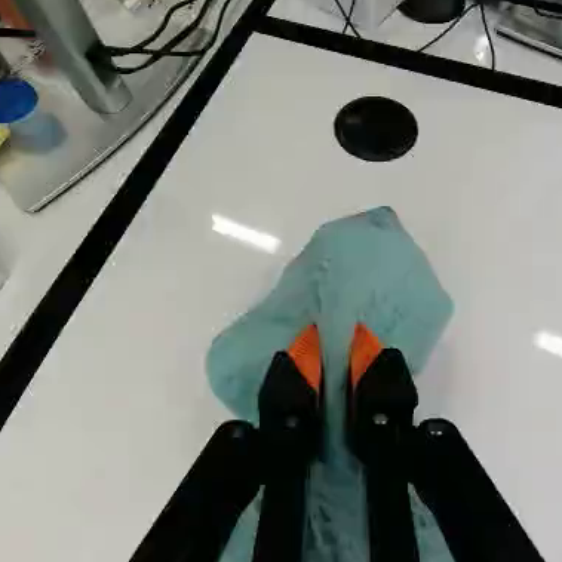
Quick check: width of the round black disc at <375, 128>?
about 86mm
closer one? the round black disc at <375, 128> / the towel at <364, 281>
the towel
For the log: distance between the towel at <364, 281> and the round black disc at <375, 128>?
about 255mm
